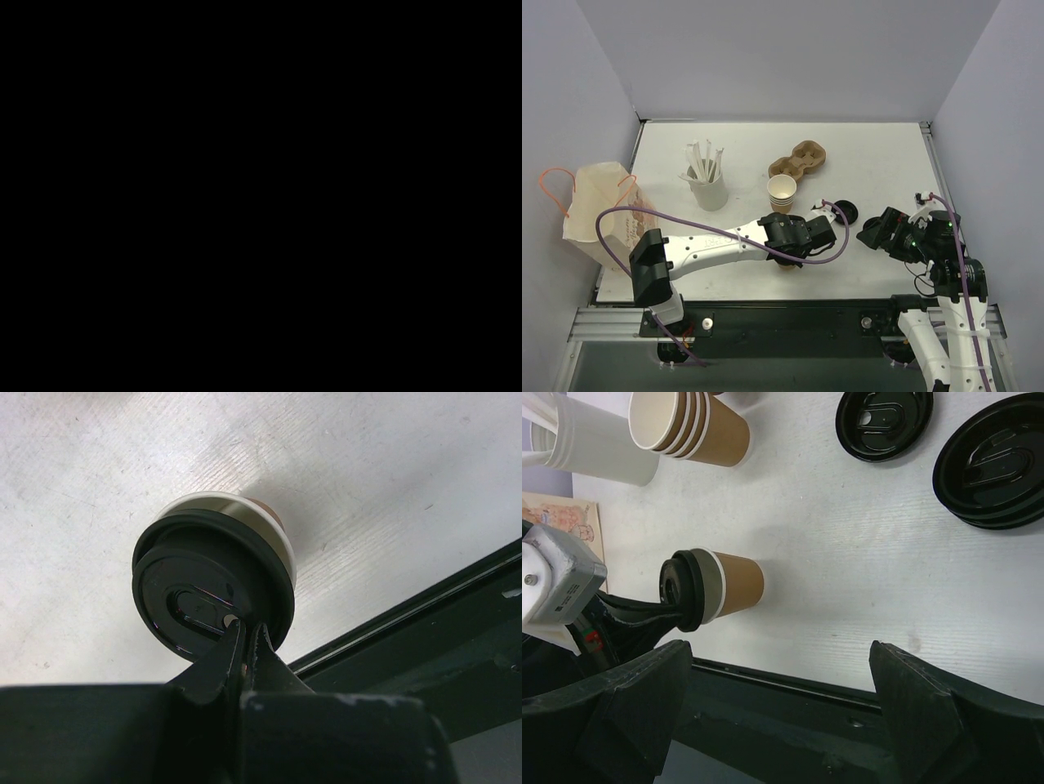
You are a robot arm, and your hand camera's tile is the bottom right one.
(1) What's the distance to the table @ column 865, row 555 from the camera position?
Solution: 33.2cm
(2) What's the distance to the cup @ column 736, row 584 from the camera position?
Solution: 35.2cm
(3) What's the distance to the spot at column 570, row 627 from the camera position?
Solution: 20.3cm
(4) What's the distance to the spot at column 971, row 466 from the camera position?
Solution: 23.9cm
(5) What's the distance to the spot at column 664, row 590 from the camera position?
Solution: 35.6cm
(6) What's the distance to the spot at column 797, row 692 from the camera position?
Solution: 39.7cm
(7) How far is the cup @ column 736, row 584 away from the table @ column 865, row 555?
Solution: 14.0cm
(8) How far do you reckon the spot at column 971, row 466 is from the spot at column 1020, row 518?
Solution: 5.4cm
